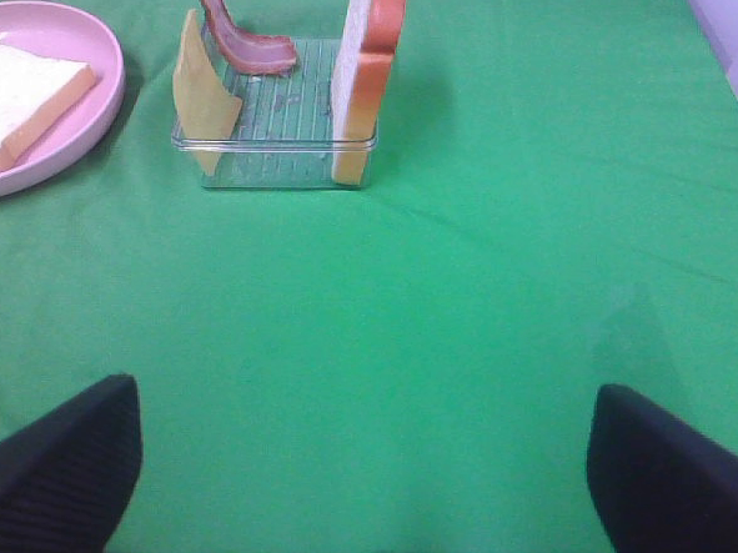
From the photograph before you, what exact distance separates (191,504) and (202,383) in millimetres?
65

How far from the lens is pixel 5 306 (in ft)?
1.255

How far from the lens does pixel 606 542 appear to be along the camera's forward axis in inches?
12.10

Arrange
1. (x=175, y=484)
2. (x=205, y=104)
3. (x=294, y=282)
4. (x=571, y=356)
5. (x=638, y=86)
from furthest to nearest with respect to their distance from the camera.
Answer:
(x=638, y=86) → (x=205, y=104) → (x=294, y=282) → (x=571, y=356) → (x=175, y=484)

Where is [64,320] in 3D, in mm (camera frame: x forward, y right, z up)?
(377, -182, -26)

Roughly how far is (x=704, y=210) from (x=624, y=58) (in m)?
0.162

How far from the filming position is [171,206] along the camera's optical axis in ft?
1.391

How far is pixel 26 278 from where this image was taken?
0.393 m

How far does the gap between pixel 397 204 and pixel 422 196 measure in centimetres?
1.8

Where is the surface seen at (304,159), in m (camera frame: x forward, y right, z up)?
(0.428, -0.045, 0.081)

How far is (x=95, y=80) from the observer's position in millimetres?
489

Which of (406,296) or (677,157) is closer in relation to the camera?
(406,296)

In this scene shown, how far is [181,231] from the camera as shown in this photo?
41.2 centimetres

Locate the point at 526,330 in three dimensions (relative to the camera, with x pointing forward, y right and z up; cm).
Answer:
(37.0, 9.3, -3.2)

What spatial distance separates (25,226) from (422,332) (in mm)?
271

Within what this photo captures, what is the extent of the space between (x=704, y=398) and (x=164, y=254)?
0.330 metres

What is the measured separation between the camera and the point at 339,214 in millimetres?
419

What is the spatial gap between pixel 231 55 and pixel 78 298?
0.229 m

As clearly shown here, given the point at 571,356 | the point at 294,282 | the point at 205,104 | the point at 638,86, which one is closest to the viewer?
the point at 571,356

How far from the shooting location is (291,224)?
0.415 m

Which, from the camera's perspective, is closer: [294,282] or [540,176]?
[294,282]

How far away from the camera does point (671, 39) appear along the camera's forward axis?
522 mm

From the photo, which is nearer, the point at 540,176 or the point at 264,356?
the point at 264,356
